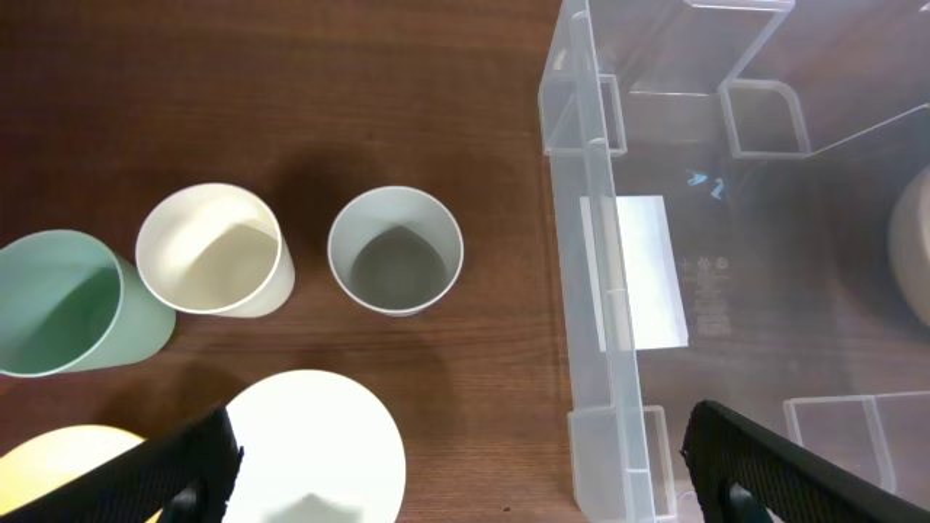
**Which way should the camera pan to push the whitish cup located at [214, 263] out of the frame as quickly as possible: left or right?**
Right

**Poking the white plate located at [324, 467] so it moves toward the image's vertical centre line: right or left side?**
Left

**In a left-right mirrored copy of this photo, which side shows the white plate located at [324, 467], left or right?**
Right

